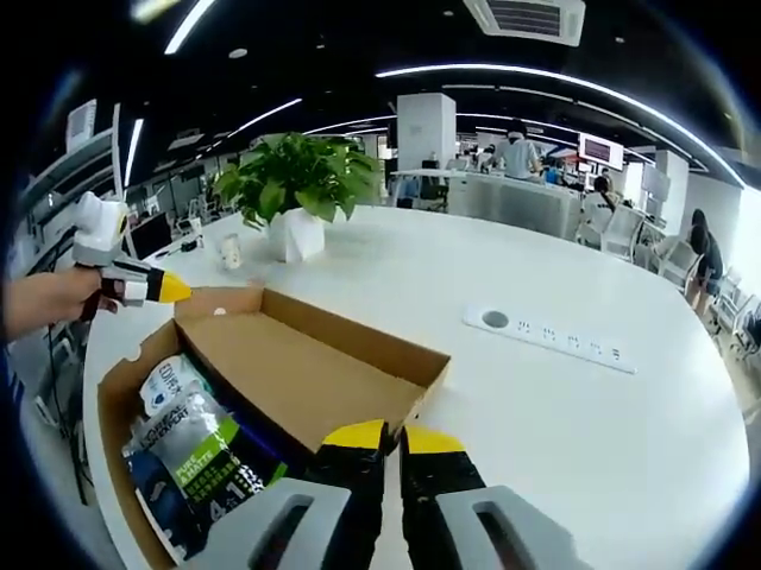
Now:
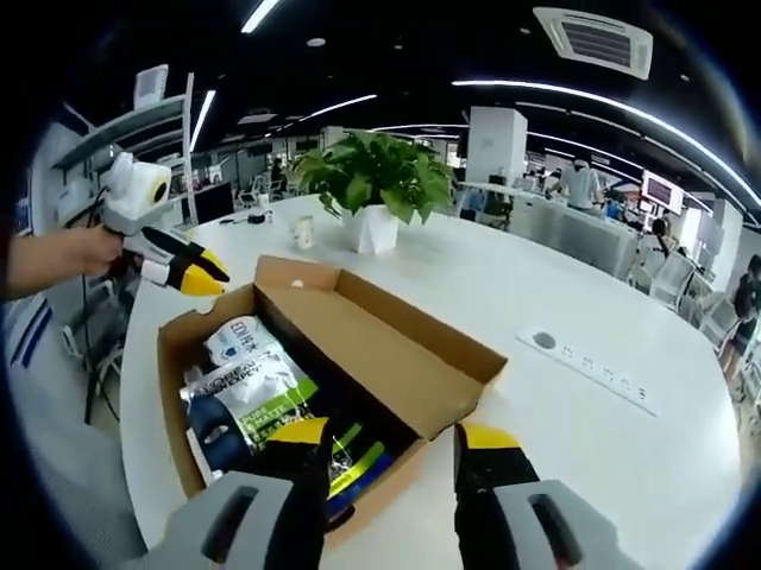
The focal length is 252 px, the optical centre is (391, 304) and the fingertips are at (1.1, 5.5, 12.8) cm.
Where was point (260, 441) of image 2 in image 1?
[195, 493]
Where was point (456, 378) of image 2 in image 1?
[394, 387]
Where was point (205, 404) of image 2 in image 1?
[143, 460]
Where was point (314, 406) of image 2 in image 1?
[238, 449]
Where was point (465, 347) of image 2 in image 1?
[403, 352]
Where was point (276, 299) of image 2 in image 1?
[193, 335]
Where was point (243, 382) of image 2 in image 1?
[171, 432]
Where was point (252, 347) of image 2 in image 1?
[177, 390]
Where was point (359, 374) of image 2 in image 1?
[277, 406]
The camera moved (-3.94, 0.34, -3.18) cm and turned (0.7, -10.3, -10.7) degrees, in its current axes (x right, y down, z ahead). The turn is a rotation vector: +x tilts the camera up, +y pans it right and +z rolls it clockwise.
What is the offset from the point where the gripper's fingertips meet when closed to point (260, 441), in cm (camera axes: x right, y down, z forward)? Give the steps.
Match in image 1: (195, 493)
Lens distortion: too large to triangulate
Estimated depth ~ 14.6 cm
Right of the camera ~ -9.6 cm
Down from the camera ~ 10.0 cm
From the fingertips = (right, down, depth) - fingertips = (-9.6, 10.0, 14.6) - (1.1, 5.5, 12.8) = (-10.7, 4.5, 1.8) cm
Would closing now pinch that exact spot? no
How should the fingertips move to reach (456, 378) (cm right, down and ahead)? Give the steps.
Match in image 1: (394, 387)
Lens distortion: too large to triangulate
Estimated depth ~ 26.1 cm
Right of the camera ~ 7.1 cm
Down from the camera ~ 8.1 cm
From the fingertips = (right, down, depth) - fingertips = (7.1, 8.1, 26.1) - (1.1, 5.5, 12.8) = (6.0, 2.6, 13.3) cm
Would closing now pinch that exact spot? no
